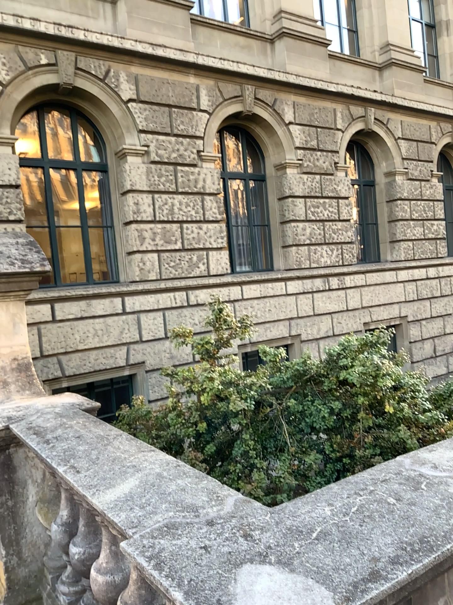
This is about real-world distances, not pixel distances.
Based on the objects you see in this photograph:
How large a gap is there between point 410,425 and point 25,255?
2.69 meters

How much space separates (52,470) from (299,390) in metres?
1.78

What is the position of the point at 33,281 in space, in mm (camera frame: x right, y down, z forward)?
(-1316, -100, 3439)

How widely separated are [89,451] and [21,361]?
1.66 meters

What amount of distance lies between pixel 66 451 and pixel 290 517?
1.03 metres

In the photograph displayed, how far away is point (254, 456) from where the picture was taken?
2896 mm

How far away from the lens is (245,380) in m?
2.77

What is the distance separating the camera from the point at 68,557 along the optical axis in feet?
7.22

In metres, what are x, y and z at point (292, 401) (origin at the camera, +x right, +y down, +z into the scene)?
(0.41, 0.65, 3.09)

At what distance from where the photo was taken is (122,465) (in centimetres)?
171

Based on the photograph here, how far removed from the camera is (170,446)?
3.06 metres

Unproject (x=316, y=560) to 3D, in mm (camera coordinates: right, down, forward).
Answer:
(192, 559, 1065)

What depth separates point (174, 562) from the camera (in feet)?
3.63

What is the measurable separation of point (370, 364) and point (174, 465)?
1298mm

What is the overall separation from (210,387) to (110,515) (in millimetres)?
1278

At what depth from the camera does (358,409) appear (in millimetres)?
2871

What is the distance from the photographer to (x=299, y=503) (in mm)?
1352

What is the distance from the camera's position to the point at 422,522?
1.20 meters
